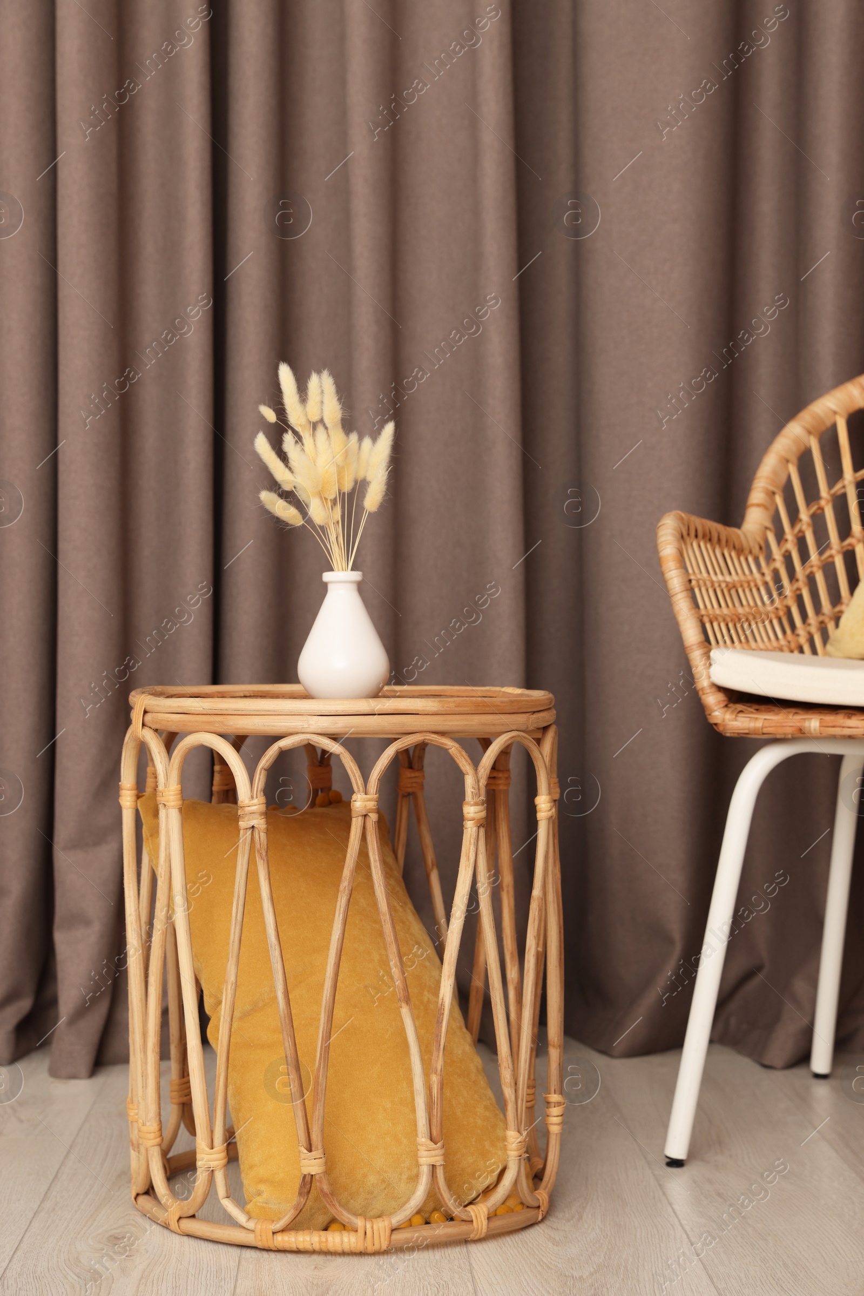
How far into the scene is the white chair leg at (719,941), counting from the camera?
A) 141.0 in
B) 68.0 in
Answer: B
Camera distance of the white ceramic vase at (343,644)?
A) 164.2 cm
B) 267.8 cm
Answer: A
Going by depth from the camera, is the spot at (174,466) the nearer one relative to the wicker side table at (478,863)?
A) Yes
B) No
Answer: B
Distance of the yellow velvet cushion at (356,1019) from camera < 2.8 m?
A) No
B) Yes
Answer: B
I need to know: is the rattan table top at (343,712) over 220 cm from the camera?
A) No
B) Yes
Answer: A
